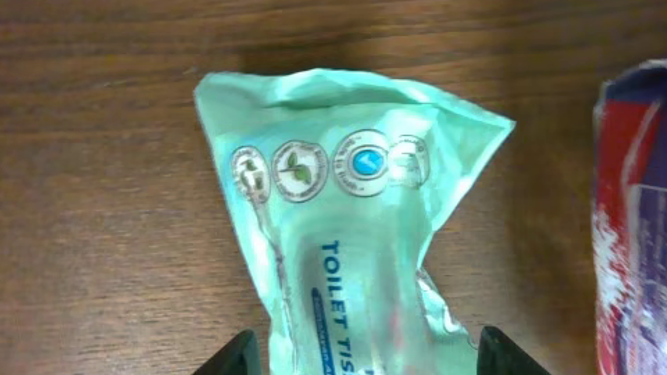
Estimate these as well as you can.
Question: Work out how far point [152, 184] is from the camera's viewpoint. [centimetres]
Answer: 14.6 cm

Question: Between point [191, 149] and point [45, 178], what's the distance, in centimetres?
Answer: 4.7 cm

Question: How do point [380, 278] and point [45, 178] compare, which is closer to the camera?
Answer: Point [380, 278]

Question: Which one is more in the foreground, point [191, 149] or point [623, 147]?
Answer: Point [623, 147]

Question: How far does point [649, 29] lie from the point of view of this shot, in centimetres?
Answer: 12.8 cm

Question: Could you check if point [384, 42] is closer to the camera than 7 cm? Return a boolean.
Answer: False

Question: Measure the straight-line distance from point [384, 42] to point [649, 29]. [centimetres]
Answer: 8.0 cm

